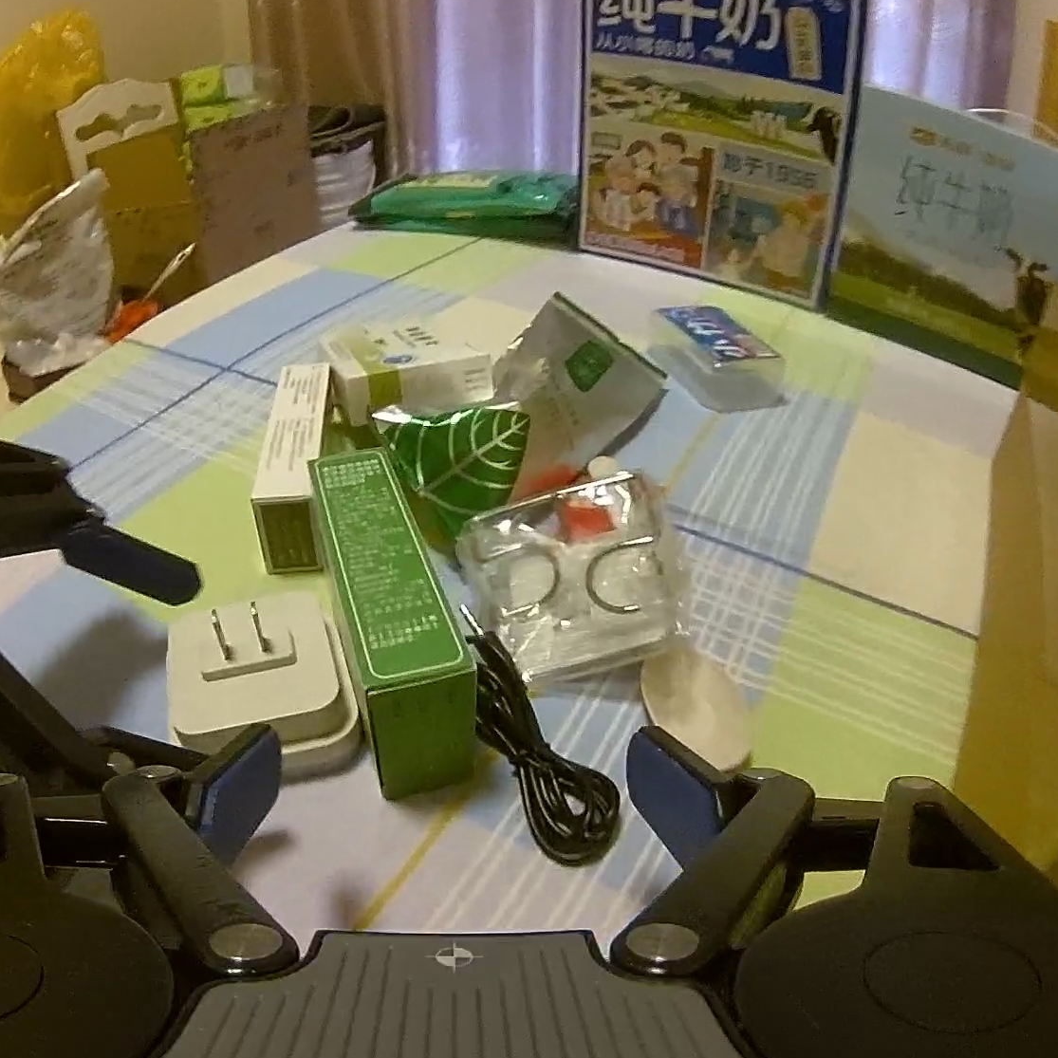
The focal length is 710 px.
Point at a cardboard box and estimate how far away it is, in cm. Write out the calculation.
Position in the image: (404, 645)
Endpoints: (340, 633), (448, 605)
Apparent span = √((448 − 340)² + (633 − 605)²) = 112 px
Actual span ≈ 3.2 cm
Depth = focal length × actual span ÷ apparent span = 710 × 3.2 ÷ 112 = 20.3 cm
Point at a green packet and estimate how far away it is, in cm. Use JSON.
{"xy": [467, 204], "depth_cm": 59.4}
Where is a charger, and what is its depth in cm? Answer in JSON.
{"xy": [267, 658], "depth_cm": 22.1}
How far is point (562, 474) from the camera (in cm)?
32.7
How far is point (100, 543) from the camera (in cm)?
22.4
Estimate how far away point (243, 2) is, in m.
1.43
